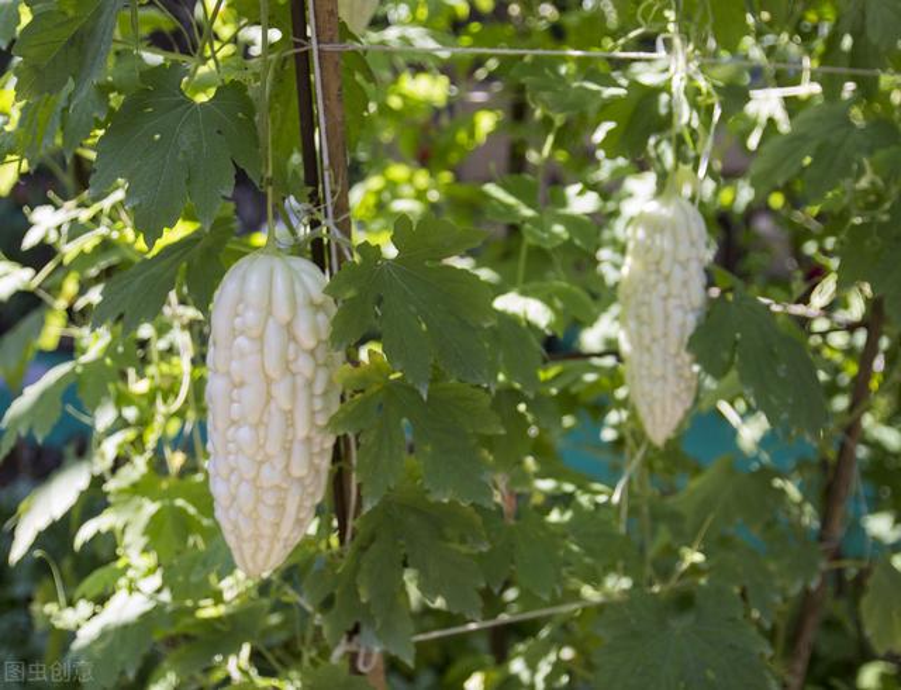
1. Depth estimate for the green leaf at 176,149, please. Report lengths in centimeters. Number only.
99.3
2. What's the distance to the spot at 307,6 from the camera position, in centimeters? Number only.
106.9
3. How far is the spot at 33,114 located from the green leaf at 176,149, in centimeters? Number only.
13.7
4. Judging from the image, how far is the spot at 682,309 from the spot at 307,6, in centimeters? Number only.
30.1
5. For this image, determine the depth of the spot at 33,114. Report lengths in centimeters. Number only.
108.2
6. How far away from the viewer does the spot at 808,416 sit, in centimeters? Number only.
115.8
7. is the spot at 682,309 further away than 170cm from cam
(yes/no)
No.
